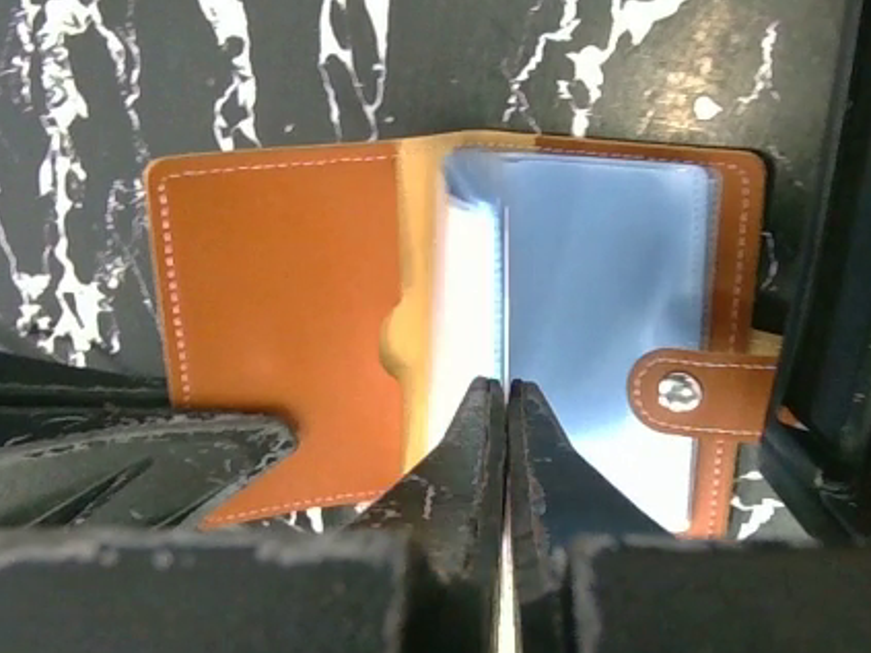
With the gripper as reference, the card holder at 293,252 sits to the left.
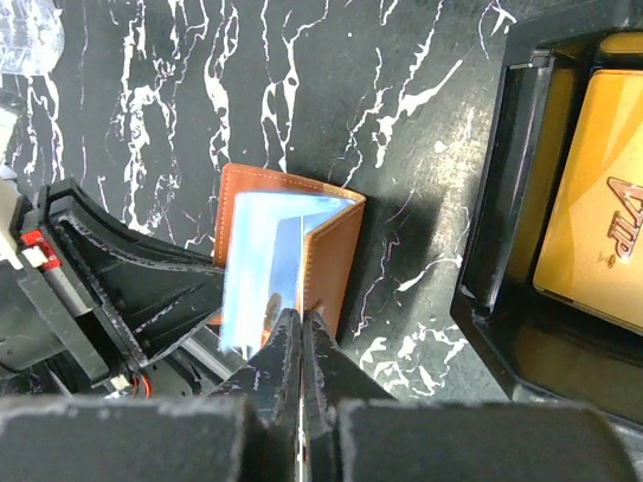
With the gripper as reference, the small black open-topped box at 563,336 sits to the right.
